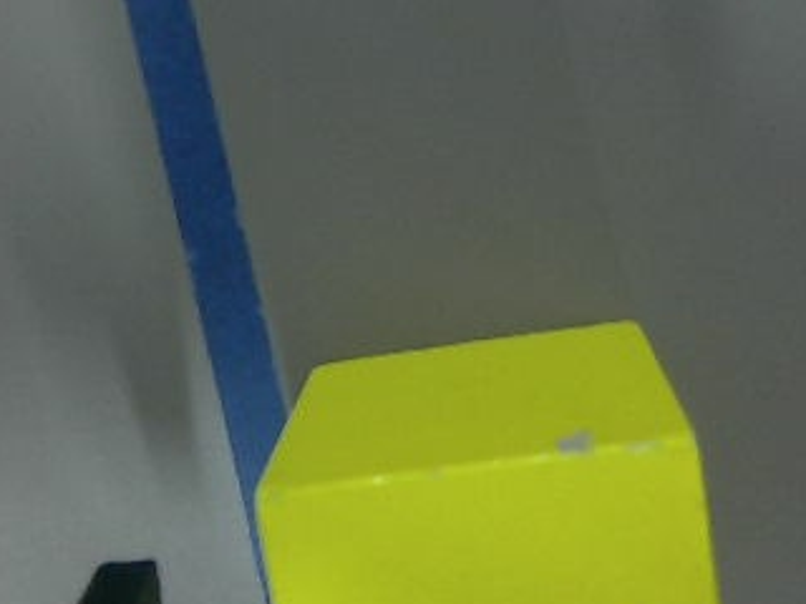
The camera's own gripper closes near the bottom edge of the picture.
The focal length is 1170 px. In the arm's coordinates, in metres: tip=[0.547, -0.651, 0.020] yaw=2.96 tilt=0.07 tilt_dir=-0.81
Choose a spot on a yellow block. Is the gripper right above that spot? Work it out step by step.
Yellow block: pixel (487, 564)
Going straight down, the gripper lands at: (510, 581)
Error right in the image ≈ -0.003 m
Error up in the image ≈ 0.014 m
Image right, in the arm's axes = (cos(yaw), sin(yaw)) = (cos(2.96), sin(2.96)) = (-0.984, 0.181)
Image up, in the arm's axes = (-sin(yaw), cos(yaw)) = (-0.181, -0.984)
Move = error right × image right + error up × image up = -0.003 × (-0.984, 0.181) + 0.014 × (-0.181, -0.984) = (0.000, -0.014) m
Goal = tip + move = (0.547, -0.651) + (0.000, -0.014) = (0.547, -0.665) m
Length of the move = √(0.000² + (-0.014)²) = 0.014 m
Lined up (within 0.02 m)? 0.014 < 0.02, so yes
